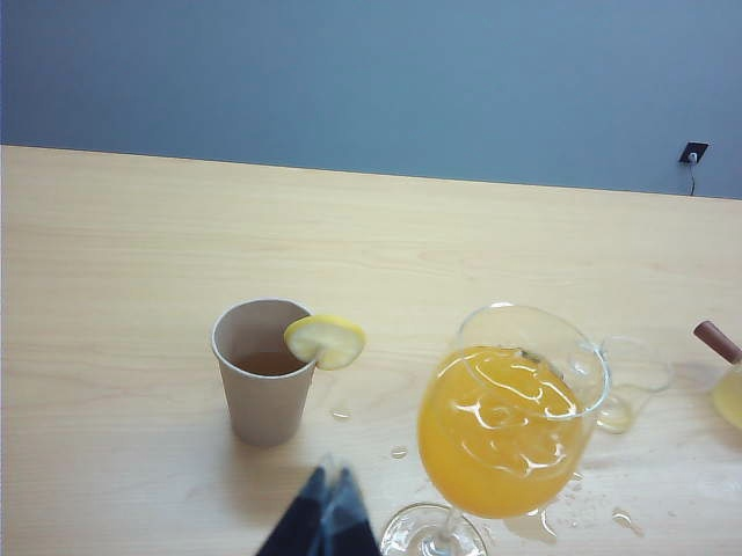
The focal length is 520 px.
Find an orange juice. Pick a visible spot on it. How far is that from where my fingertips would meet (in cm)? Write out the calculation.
Where the fingertips would meet: pixel (329, 490), depth ≈ 9.5 cm
Orange juice: pixel (503, 433), depth ≈ 23.9 cm
Forward = object depth - fingertip depth = 23.9 - 9.5 = 14.4 cm
Right of the fingertips ≈ 6.5 cm
Down from the fingertips ≈ 3.2 cm
Total distance = √(forward² + right² + down²) = √(14.4² + 6.5² + 3.2²) = 16.1 cm
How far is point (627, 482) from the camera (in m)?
0.416
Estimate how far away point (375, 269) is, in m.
0.578
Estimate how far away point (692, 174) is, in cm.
201.1
